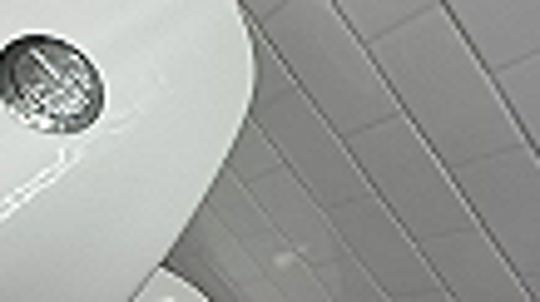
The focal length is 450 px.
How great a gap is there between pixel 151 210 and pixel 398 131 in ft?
0.942

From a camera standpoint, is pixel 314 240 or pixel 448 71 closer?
pixel 448 71

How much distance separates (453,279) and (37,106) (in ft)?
1.575

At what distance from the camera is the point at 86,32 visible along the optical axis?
254mm

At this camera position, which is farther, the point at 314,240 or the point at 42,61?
the point at 314,240

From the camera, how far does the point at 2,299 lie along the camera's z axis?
6.97 inches

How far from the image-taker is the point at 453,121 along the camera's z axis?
428 millimetres

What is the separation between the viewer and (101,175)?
9.08 inches

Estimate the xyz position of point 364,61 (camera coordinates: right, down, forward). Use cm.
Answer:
(8.7, -8.4, 42.8)

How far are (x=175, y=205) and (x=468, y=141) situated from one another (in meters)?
0.298

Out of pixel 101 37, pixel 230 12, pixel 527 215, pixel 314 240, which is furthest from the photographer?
pixel 314 240

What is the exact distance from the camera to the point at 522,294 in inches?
19.73

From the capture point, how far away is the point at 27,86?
8.48 inches

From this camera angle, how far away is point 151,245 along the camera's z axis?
0.788 feet

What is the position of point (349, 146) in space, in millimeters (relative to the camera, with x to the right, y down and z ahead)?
(83, -5, 481)

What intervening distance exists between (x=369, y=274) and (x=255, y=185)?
18.1 cm

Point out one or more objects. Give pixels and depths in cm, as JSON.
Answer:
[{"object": "flush button", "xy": [47, 81], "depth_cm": 22.4}]

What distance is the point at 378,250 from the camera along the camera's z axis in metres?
0.543
